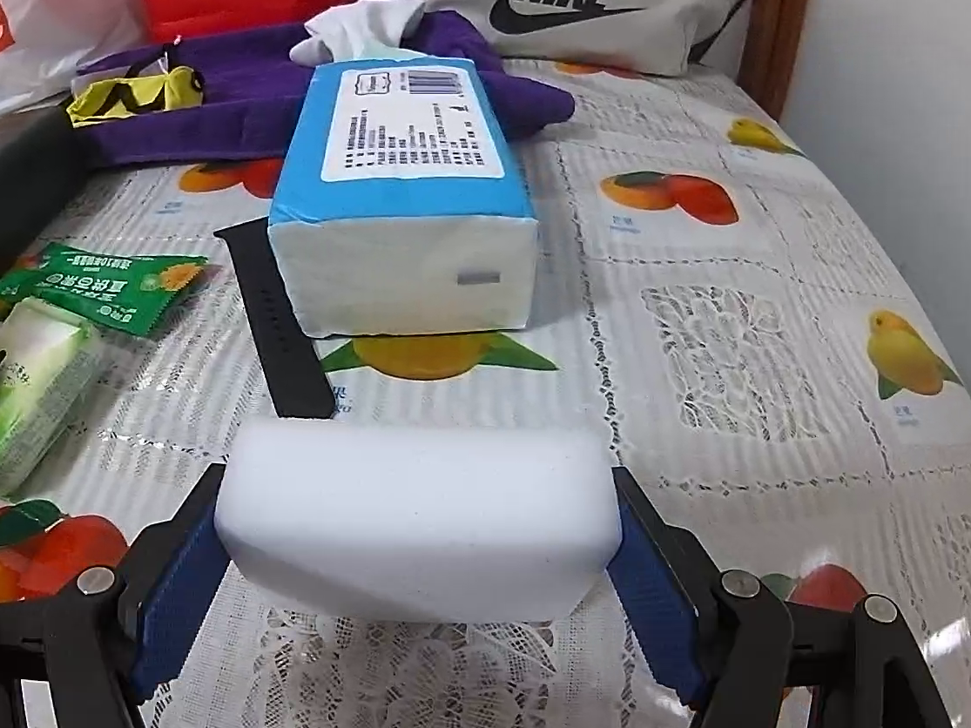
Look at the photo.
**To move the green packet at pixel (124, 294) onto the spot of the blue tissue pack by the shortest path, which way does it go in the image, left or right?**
Right

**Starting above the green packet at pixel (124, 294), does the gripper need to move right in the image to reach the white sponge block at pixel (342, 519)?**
Yes

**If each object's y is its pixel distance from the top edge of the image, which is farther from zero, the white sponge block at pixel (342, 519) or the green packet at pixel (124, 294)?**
The white sponge block

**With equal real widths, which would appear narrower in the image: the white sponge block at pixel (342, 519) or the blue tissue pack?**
The blue tissue pack

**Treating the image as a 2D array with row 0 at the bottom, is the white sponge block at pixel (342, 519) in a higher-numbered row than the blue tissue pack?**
No

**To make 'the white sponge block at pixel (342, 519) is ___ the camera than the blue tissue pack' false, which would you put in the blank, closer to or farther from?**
Farther from

